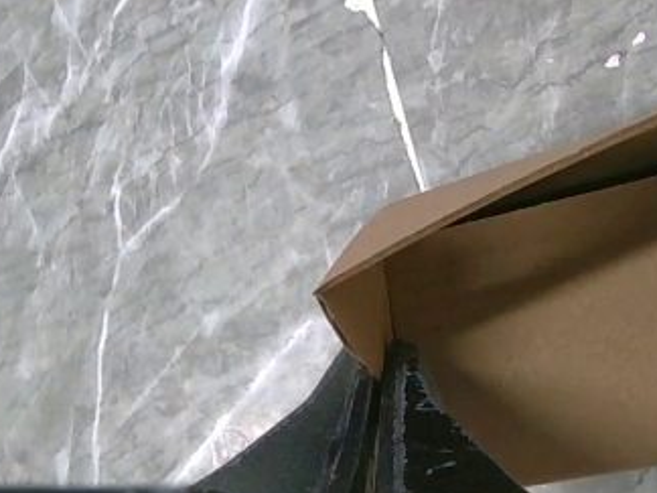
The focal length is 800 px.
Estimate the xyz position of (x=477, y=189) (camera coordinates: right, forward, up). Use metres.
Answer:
(0.027, 0.142, 0.010)

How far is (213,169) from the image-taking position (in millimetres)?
284

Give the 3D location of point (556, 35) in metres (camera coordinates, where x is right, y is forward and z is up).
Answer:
(0.073, 0.247, 0.067)

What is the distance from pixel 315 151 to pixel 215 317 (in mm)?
65

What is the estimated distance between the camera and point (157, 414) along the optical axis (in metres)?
0.273

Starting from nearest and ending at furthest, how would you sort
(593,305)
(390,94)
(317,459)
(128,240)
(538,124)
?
(317,459) → (593,305) → (538,124) → (390,94) → (128,240)

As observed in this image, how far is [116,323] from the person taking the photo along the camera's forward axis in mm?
286

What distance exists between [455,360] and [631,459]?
0.119 feet

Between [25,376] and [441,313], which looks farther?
[25,376]

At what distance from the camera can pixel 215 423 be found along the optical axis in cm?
26.4

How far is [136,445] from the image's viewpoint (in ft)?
0.897

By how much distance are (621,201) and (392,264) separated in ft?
0.147

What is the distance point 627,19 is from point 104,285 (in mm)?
198

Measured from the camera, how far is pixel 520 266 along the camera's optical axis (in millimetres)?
146

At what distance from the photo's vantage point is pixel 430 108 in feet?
0.848

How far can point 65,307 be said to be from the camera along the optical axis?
29.5 centimetres

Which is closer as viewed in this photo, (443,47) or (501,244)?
(501,244)

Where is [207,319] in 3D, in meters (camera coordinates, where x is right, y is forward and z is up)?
(-0.040, 0.273, -0.025)

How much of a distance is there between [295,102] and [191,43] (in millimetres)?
50

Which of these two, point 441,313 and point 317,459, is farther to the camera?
point 441,313

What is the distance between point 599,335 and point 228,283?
0.157 meters

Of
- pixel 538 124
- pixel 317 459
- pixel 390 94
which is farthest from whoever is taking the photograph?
pixel 390 94

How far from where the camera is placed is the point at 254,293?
0.268 metres
